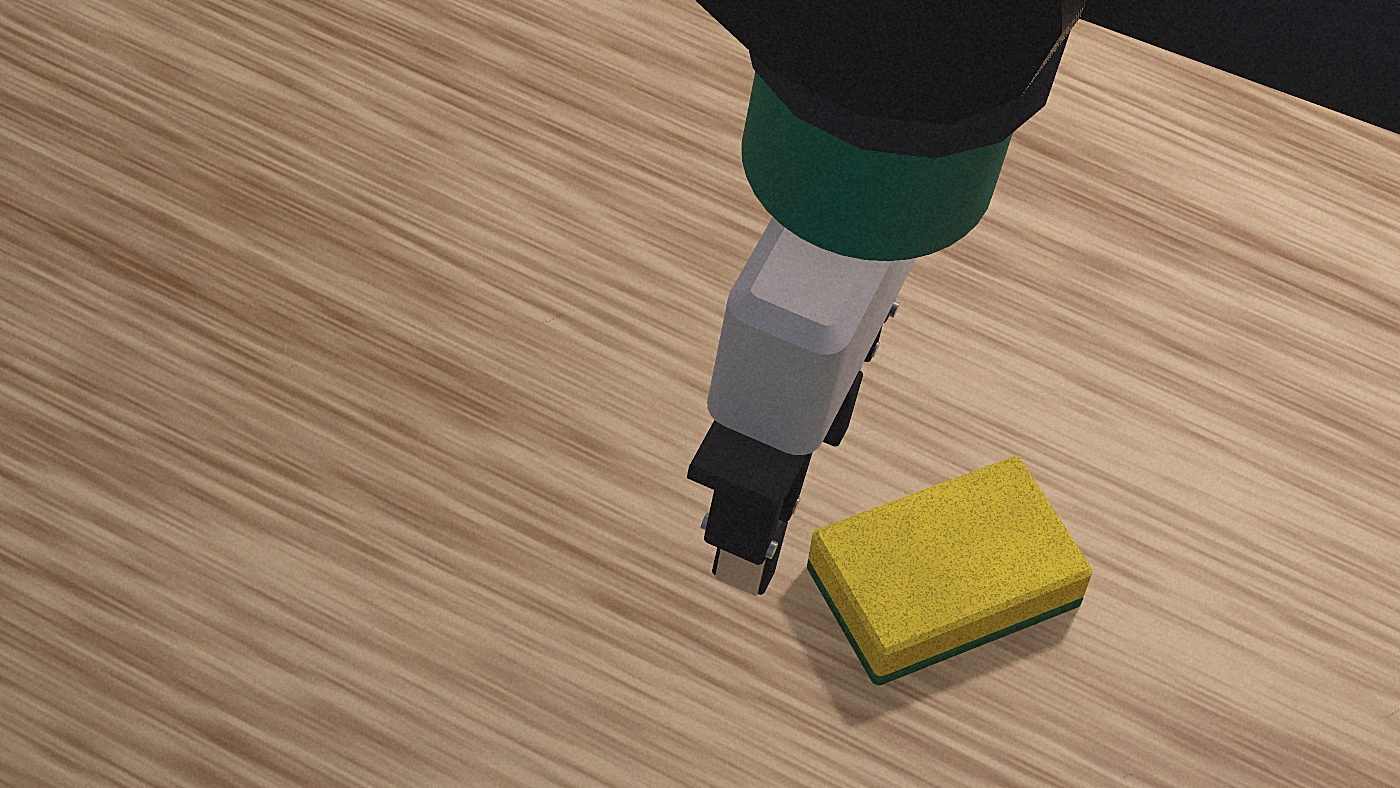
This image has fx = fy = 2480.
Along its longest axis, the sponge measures 9.4 cm.
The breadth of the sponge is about 6.3 cm.
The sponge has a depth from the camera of 93.3 cm.
